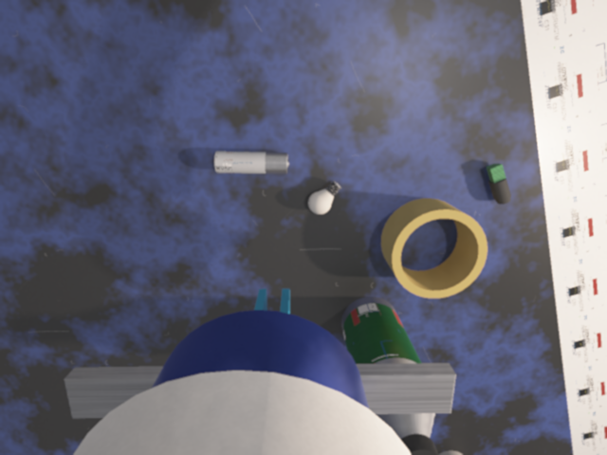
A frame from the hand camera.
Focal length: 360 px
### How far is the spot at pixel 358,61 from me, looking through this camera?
34.1 cm

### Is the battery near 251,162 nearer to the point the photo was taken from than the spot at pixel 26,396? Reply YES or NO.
YES

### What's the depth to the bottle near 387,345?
32.9 cm

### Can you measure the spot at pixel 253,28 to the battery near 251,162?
12.1 cm

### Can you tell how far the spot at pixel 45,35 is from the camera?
33.0 cm

